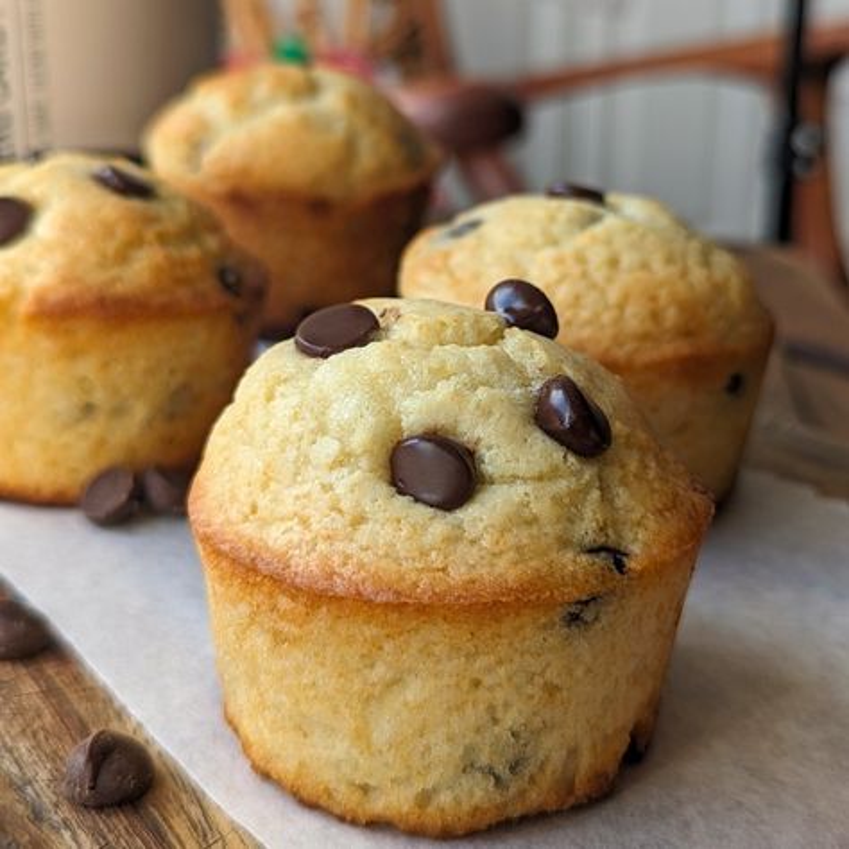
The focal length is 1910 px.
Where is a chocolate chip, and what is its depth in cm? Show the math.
Pixel: (108, 771)
Endpoints: (65, 780), (151, 760)
Size in the image = √((151 − 65)² + (780 − 760)²) = 88 px
Real size ≈ 1.1 cm
Depth = focal length × real size ÷ size in the image = 1910 × 1.1 ÷ 88 = 23.9 cm
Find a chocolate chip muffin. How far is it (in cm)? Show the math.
Pixel: (437, 568)
Endpoints: (362, 305), (513, 815)
Size in the image = √((513 − 362)² + (815 − 305)²) = 532 px
Real size ≈ 6.8 cm
Depth = focal length × real size ÷ size in the image = 1910 × 6.8 ÷ 532 = 24.4 cm
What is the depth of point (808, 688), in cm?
27.7
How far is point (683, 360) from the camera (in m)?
0.319
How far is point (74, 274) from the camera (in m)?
0.321
